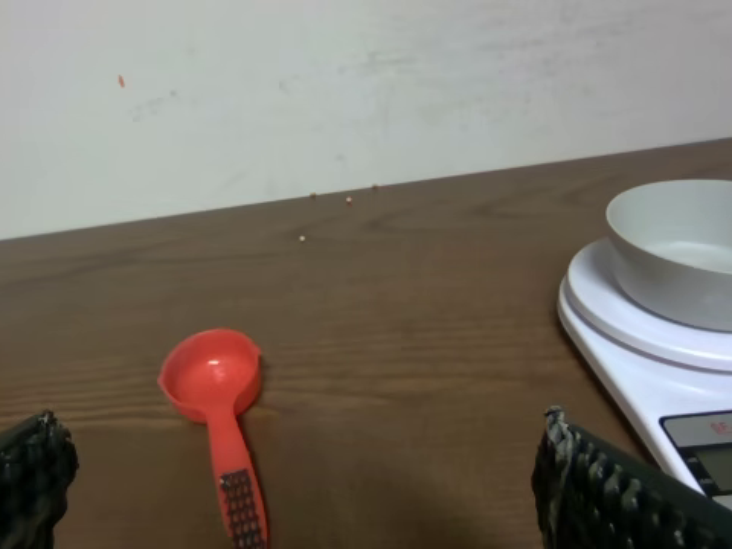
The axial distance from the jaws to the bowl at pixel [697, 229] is 23.9cm.
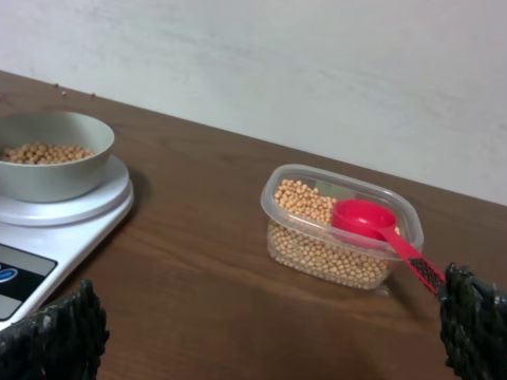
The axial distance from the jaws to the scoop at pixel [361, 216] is 23.9cm.
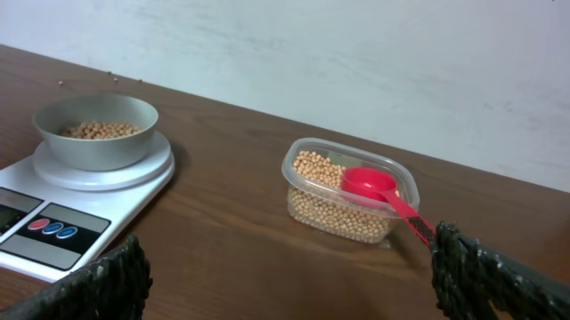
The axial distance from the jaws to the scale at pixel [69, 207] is 16.0cm.
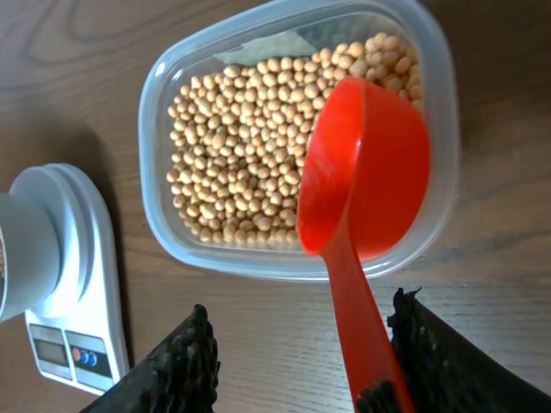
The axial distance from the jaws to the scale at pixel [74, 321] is 19.7cm.
